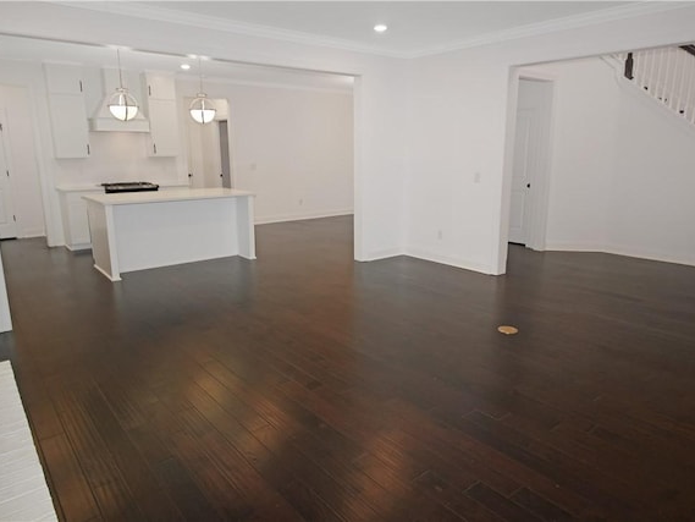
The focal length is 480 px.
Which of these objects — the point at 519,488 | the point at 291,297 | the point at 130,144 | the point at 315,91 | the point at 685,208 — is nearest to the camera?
the point at 519,488

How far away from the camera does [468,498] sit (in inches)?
80.2

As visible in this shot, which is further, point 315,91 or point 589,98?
point 315,91

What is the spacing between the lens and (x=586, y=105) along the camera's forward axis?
22.2 feet

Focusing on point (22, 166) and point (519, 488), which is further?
point (22, 166)

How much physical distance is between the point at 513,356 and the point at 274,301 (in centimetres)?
232

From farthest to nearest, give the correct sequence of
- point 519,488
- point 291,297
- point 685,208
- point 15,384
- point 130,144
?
point 130,144 > point 685,208 > point 291,297 > point 15,384 > point 519,488

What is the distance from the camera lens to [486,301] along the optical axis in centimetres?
469

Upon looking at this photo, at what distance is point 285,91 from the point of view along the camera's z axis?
9.81 metres

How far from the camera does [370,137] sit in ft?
20.3

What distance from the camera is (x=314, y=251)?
7145 mm

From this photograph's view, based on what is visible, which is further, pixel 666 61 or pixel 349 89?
pixel 349 89

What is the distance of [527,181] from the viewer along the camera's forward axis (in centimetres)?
728

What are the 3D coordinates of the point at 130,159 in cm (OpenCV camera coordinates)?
(-367, -171, 809)

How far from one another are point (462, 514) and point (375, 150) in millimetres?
4986

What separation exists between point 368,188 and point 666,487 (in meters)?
4.75

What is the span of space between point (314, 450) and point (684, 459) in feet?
5.77

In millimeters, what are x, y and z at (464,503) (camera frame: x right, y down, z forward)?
(488, 1007, 2007)

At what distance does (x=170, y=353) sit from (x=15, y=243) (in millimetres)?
5986

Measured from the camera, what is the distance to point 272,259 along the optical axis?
259 inches

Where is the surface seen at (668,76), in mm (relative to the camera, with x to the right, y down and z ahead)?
(4180, -2401, 6293)

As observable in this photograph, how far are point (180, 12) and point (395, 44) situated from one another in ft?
8.39

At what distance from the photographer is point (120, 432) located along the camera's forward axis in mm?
2533
